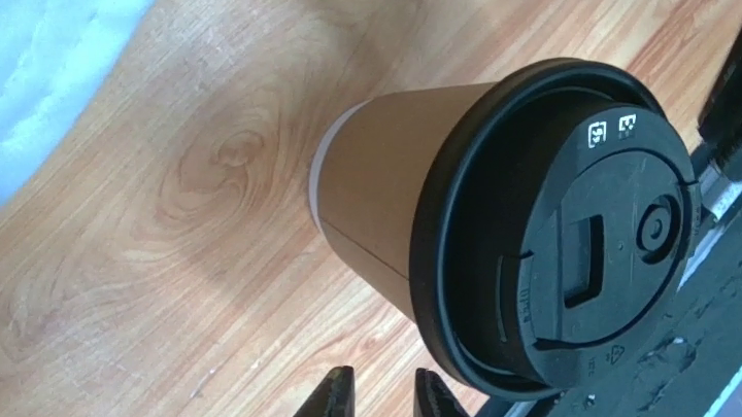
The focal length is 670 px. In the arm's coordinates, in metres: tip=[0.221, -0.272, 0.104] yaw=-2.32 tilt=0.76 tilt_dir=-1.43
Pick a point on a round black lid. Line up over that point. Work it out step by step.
Round black lid: pixel (563, 224)
Where the gripper would land: (239, 281)
Error right in the picture ≈ 0.041 m
Error up in the picture ≈ 0.034 m
Picture right, in the arm's axes = (cos(yaw), sin(yaw)) = (cos(-2.32), sin(-2.32)) = (-0.681, -0.732)
Picture up, in the arm's axes = (-sin(yaw), cos(yaw)) = (0.732, -0.681)
Move = error right × picture right + error up × picture up = 0.041 × (-0.681, -0.732) + 0.034 × (0.732, -0.681) = (-0.003, -0.053) m
Target = tip + move = (0.221, -0.272) + (-0.003, -0.053) = (0.218, -0.325) m
Length of the move = √((-0.003)² + (-0.053)²) = 0.053 m
Lined up to begin with (within 0.02 m)? 0.053 ≥ 0.02, so no
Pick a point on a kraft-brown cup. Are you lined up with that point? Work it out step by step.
Kraft-brown cup: pixel (383, 187)
Where the gripper would land: (239, 281)
Error right in the picture ≈ 0.023 m
Error up in the picture ≈ 0.037 m
Picture right, in the arm's axes = (cos(yaw), sin(yaw)) = (cos(-2.32), sin(-2.32)) = (-0.681, -0.732)
Picture up, in the arm's axes = (-sin(yaw), cos(yaw)) = (0.732, -0.681)
Move = error right × picture right + error up × picture up = 0.023 × (-0.681, -0.732) + 0.037 × (0.732, -0.681) = (0.011, -0.042) m
Target = tip + move = (0.221, -0.272) + (0.011, -0.042) = (0.232, -0.314) m
Length of the move = √(0.011² + (-0.042)²) = 0.043 m
Lined up (within 0.02 m)? 0.043 ≥ 0.02, so no
